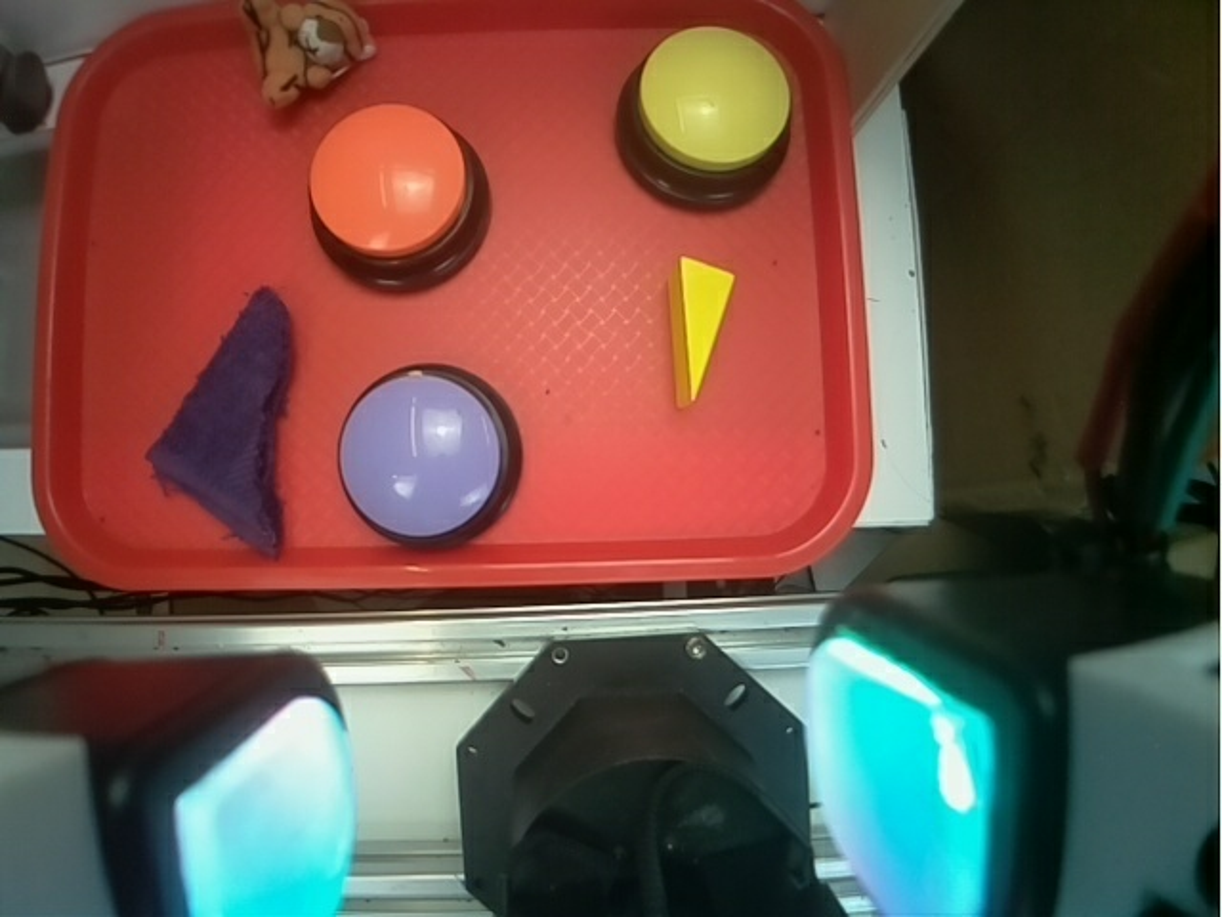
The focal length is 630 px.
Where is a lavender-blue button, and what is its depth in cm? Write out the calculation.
Pixel: (428, 455)
Opposite edges: (365, 522), (493, 393)
Apparent size = √((493 - 365)² + (522 - 393)²) = 182 px
True size ≈ 8.1 cm
Distance from the camera = focal length × true size / apparent size = 630 × 8.1 / 182 = 28.0 cm
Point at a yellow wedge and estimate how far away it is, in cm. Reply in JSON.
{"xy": [697, 329], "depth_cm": 28.0}
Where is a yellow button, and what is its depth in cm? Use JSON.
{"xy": [711, 113], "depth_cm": 28.6}
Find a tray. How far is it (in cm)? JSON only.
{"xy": [841, 480], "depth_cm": 30.2}
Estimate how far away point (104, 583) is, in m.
0.288
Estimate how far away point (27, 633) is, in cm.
29.0
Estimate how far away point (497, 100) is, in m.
0.314
